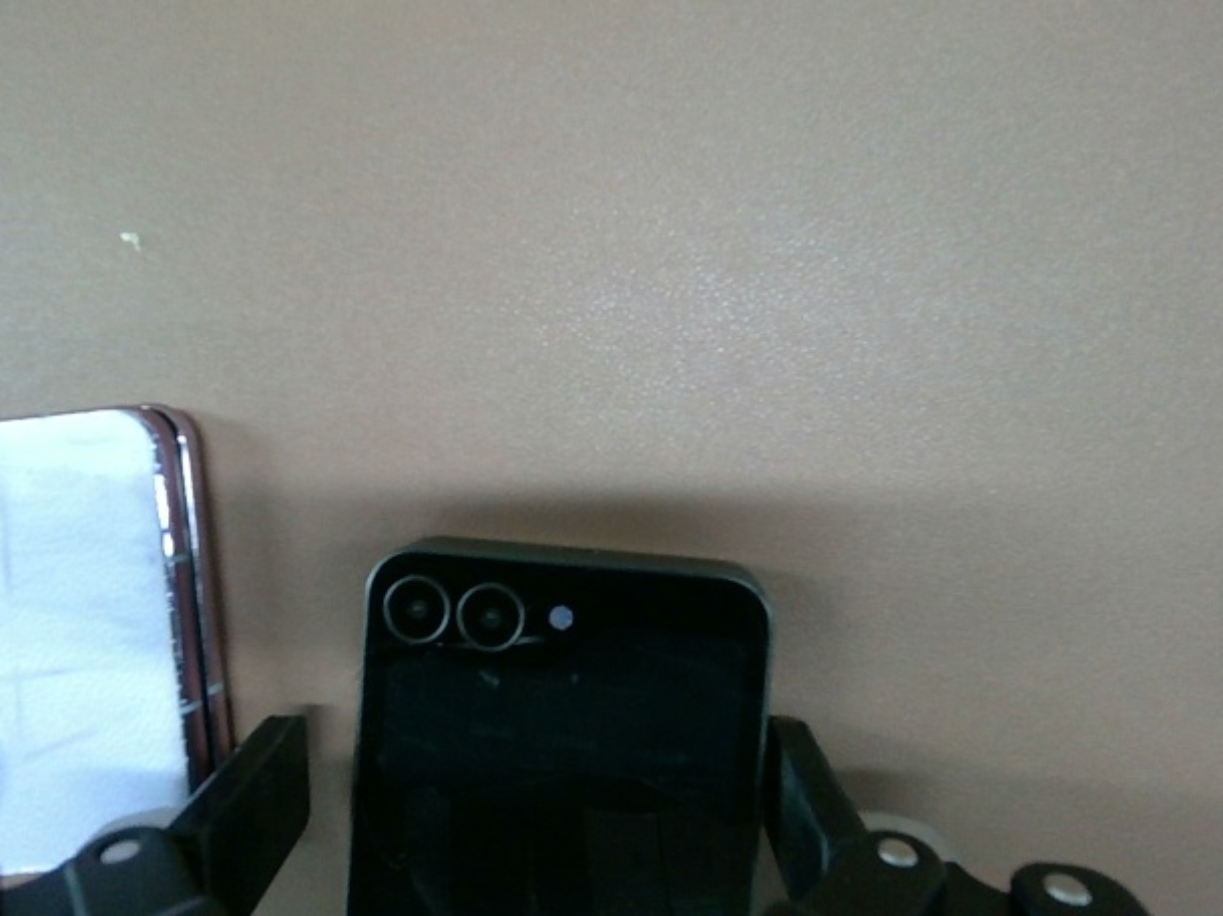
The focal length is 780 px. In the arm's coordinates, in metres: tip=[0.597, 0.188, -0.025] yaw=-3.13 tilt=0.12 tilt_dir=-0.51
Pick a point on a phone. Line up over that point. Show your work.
Phone: pixel (565, 700)
Going straight down, the gripper lands at: (537, 736)
Gap right in the picture ≈ 0.010 m
Gap up in the picture ≈ 0.020 m
Picture right, in the arm's axes = (cos(yaw), sin(yaw)) = (cos(-3.13), sin(-3.13)) = (-1.000, -0.012)
Picture up, in the arm's axes = (-sin(yaw), cos(yaw)) = (0.012, -1.000)
Move = gap right × picture right + gap up × picture up = 0.010 × (-1.000, -0.012) + 0.020 × (0.012, -1.000) = (-0.010, -0.020) m
Goal = tip + move = (0.597, 0.188) + (-0.010, -0.020) = (0.587, 0.168) m
Length of the move = √((-0.010)² + (-0.020)²) = 0.022 m
Already lined up (within 0.02 m)? 0.022 ≥ 0.02, so no
